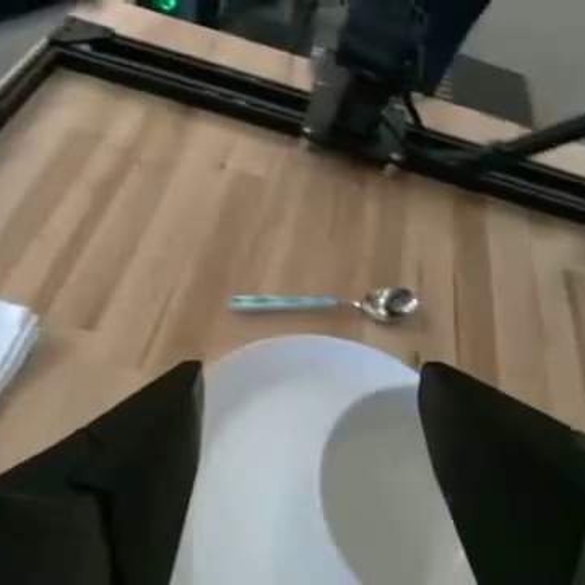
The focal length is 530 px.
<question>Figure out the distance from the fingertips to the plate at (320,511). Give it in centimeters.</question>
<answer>21.6</answer>
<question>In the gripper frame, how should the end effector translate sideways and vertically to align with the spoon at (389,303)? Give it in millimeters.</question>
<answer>97 right, then 121 down</answer>
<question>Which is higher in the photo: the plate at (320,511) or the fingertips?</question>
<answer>the fingertips</answer>
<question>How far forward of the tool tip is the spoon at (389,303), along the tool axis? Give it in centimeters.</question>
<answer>37.5</answer>
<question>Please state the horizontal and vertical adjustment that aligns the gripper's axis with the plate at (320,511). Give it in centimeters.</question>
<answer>1.5 right, then 16.1 down</answer>
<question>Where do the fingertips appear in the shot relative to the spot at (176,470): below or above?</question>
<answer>above</answer>
